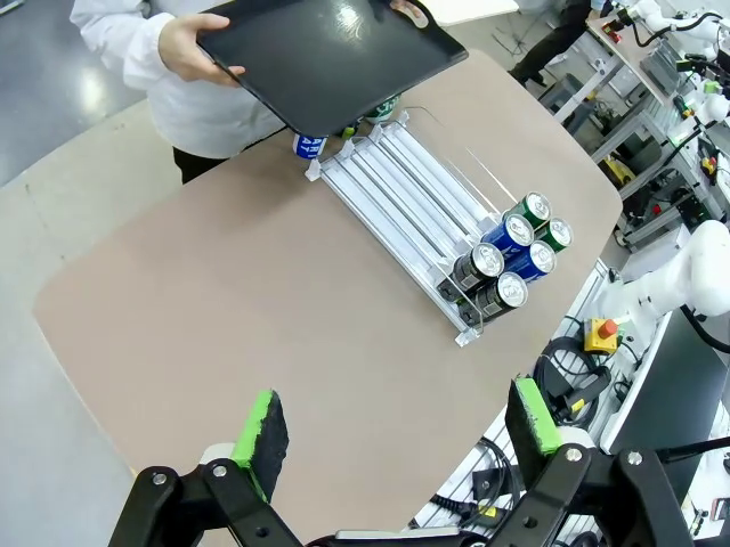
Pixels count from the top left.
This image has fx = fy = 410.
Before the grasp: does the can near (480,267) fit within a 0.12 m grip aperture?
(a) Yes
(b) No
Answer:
a
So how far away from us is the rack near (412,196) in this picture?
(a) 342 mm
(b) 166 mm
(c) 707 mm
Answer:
c
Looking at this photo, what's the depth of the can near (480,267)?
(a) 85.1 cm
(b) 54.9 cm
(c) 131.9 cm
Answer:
b
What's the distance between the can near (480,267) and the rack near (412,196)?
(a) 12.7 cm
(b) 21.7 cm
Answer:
b
